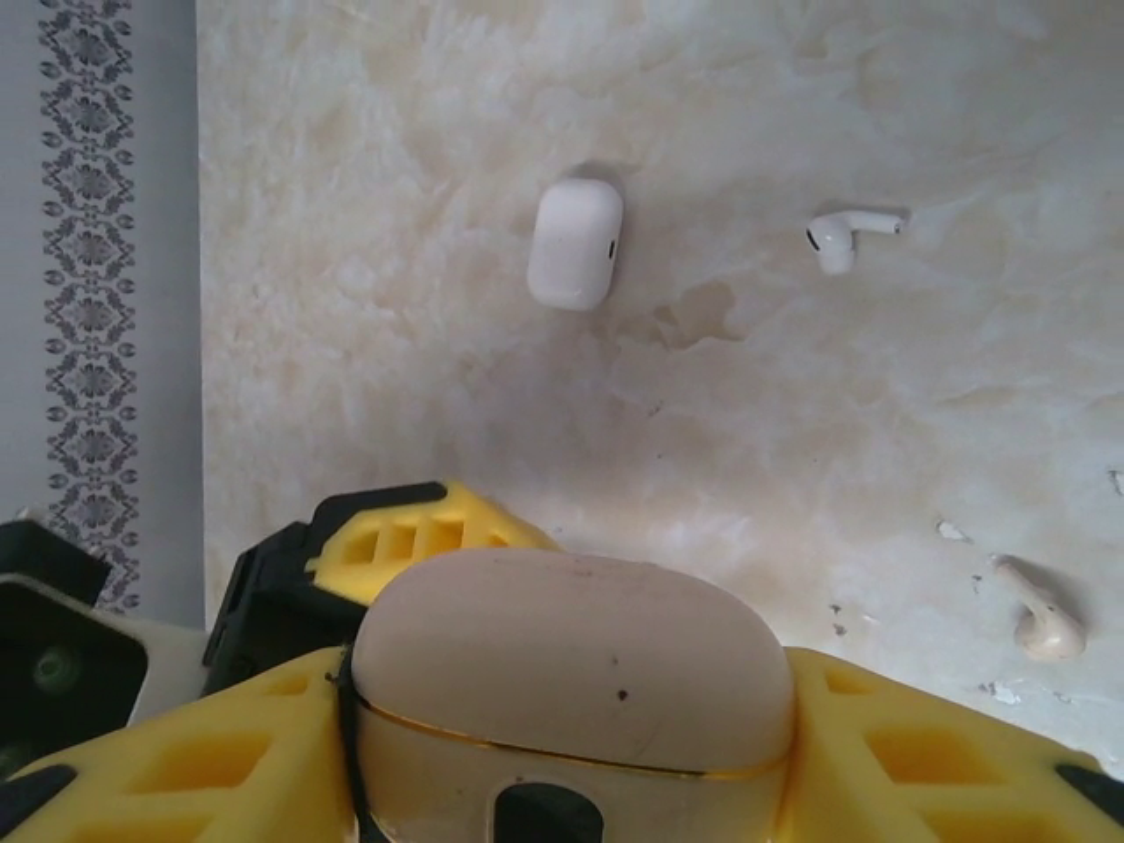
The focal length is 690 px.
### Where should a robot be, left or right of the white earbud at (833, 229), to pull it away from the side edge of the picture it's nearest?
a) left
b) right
a) left

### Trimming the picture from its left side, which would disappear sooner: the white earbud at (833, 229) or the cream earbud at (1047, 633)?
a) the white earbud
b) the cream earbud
a) the white earbud

